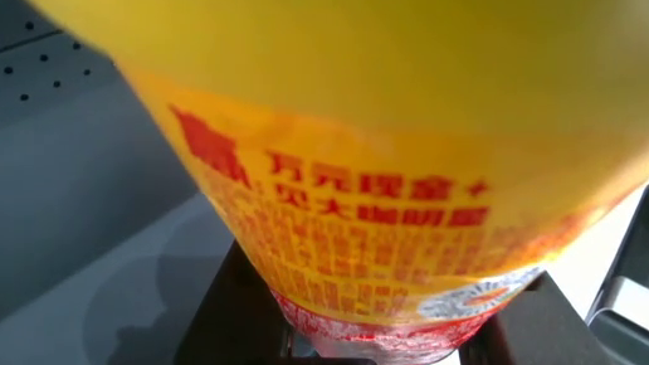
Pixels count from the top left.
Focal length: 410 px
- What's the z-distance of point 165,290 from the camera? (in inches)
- Approx. 9.5 in
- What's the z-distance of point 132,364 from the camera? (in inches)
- Approx. 8.3 in
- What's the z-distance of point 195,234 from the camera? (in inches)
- Approx. 10.6 in
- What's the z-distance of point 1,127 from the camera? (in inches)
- Approx. 12.2 in
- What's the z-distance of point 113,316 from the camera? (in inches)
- Approx. 8.9 in
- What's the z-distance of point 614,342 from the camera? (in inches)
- Approx. 13.1 in
